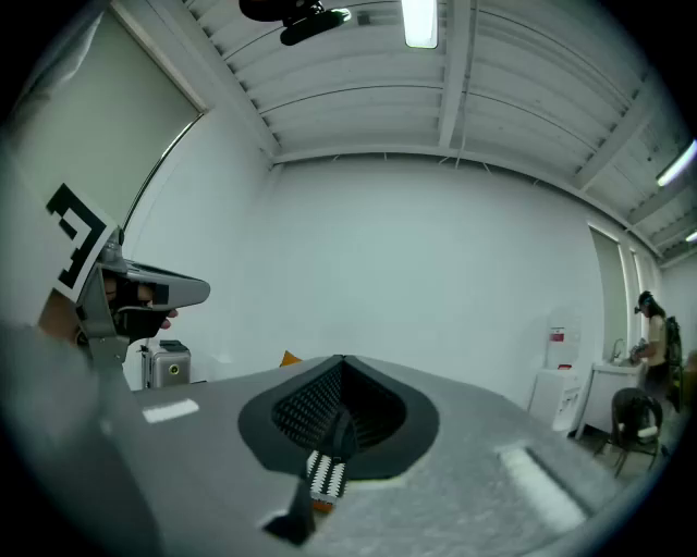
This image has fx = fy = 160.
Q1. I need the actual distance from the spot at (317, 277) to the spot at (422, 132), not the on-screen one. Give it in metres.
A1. approximately 1.69 metres

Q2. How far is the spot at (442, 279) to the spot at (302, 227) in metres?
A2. approximately 1.23 metres

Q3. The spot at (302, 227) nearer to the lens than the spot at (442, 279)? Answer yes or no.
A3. no

